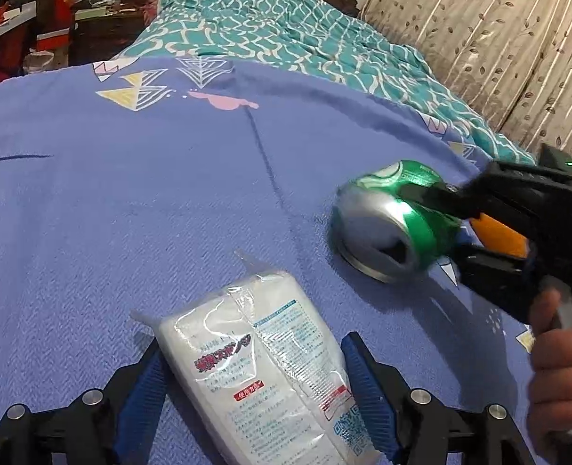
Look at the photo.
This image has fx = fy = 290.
Is a crushed green can in the frame? Yes or no?
=> yes
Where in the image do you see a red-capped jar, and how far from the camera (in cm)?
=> The camera can't see the red-capped jar from here.
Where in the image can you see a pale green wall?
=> I'd need a view that shows the pale green wall, and this one doesn't.
Give the pixel coordinates of a blue bedspread.
=> (76, 216)
